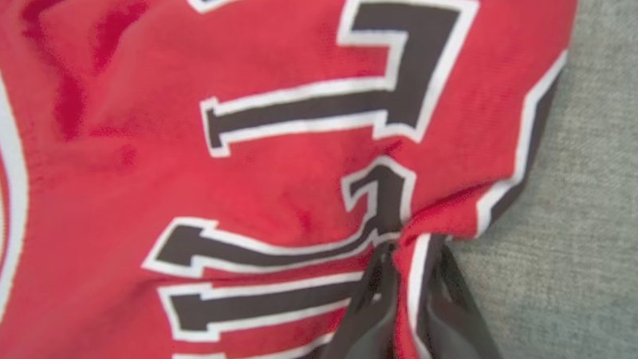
Pixel (604, 238) sits 7.6cm from the camera.
The estimated distance from pixel (582, 284) to pixel (602, 271) is 0.5cm.
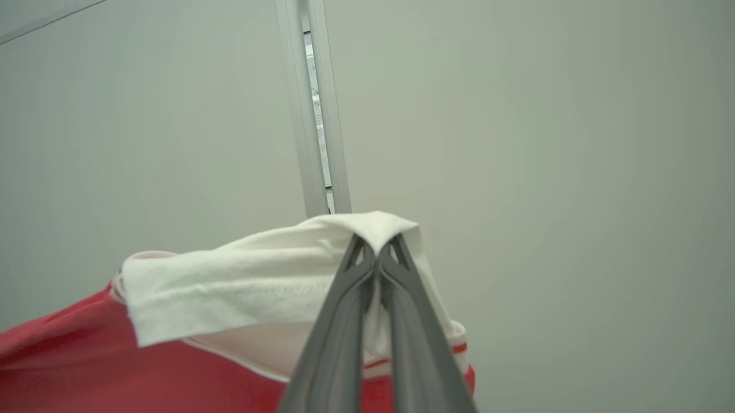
Pixel (75, 53) sits 49.7cm from the camera.
The estimated distance from pixel (75, 53) to pixel (205, 50) is 28.6cm.
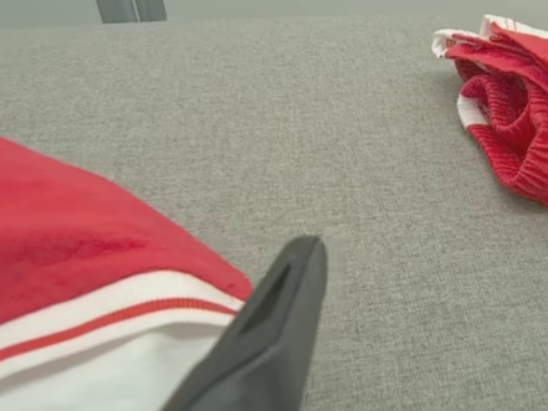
Pixel (97, 56) sits 38.3cm from the camera.
The estimated distance from pixel (357, 65) to pixel (370, 396) is 22.2cm.
